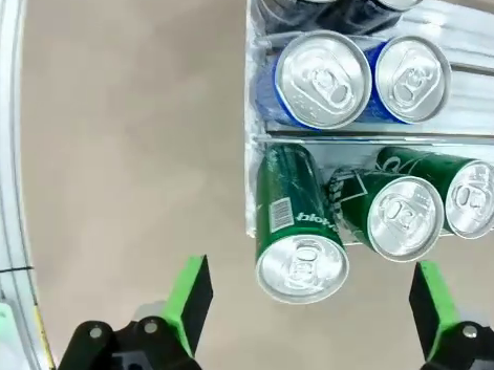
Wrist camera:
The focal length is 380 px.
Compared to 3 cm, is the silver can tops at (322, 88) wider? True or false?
True
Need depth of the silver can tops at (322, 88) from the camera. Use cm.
19.3 cm or so.
